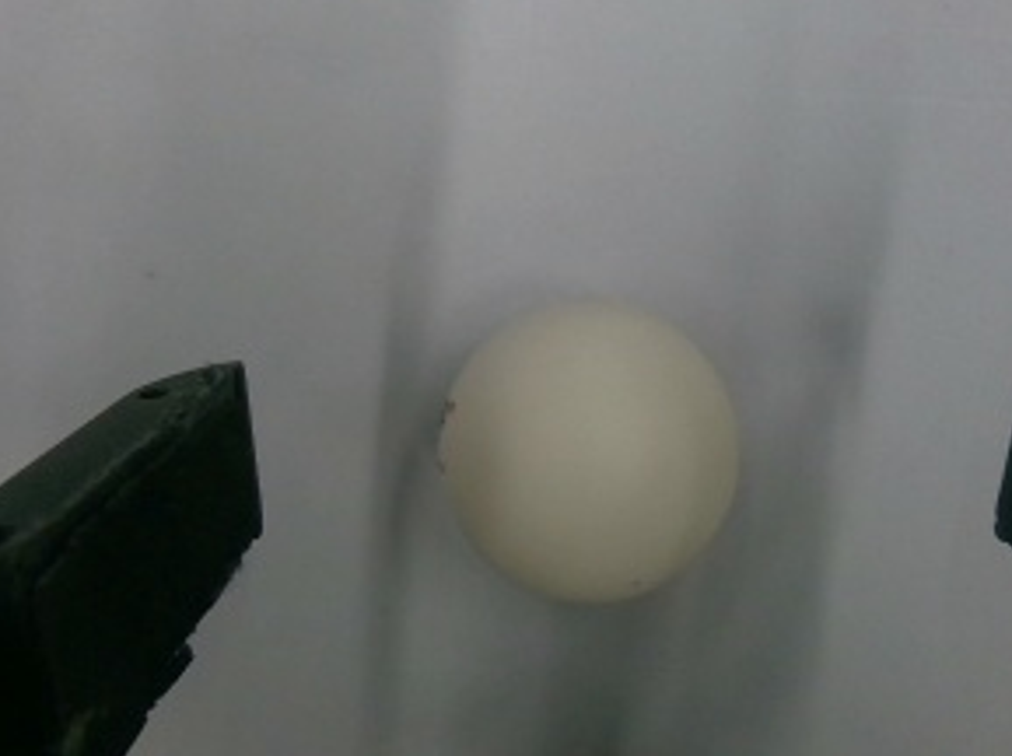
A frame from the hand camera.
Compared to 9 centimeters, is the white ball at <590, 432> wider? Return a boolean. False
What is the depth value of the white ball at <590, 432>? 0.091 meters
